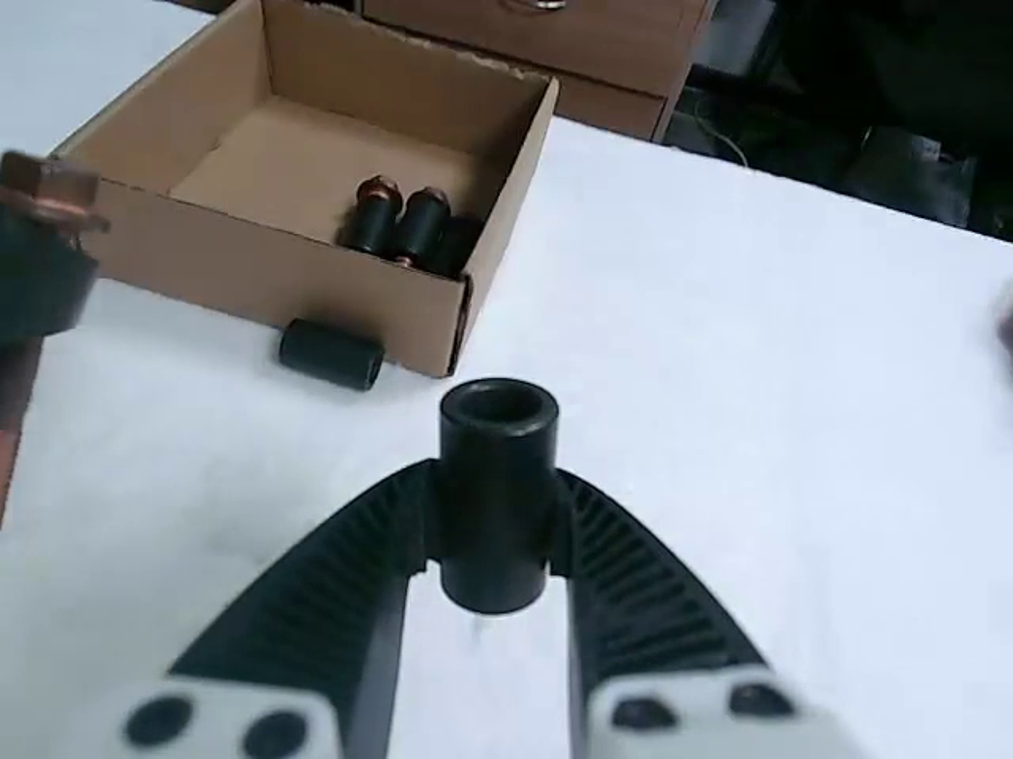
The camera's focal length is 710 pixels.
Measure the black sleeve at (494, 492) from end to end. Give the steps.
Real size ≈ 4.4 cm
Edge pixels: (494, 378), (494, 614)
Size in pixels = 614 − 378 = 236 px
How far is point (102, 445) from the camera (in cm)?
25.6
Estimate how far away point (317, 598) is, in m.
0.095
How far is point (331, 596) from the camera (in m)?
0.096
